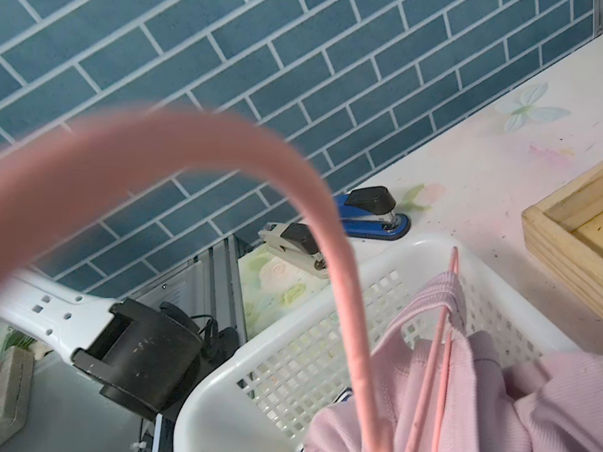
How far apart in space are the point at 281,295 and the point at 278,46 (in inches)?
12.55

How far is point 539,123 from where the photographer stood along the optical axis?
20.17 inches

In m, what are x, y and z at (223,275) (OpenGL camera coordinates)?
(-0.112, -0.074, -0.624)

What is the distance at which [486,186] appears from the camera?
1.573ft

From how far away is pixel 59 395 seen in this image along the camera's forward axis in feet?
2.032

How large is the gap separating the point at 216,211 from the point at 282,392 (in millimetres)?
386

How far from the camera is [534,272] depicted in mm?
361

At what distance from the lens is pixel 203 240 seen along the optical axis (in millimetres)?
701

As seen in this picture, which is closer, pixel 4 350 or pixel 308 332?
pixel 308 332

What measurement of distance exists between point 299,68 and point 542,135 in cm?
35.0

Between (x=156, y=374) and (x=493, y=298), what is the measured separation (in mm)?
287

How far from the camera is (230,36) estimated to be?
0.567 metres

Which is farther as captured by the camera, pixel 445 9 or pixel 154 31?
pixel 445 9

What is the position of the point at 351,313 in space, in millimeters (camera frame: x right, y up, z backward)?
(11, -17, -80)

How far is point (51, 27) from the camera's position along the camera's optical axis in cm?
53.7

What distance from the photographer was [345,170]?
2.250 feet

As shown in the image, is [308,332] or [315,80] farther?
[315,80]

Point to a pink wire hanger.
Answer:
[349, 295]
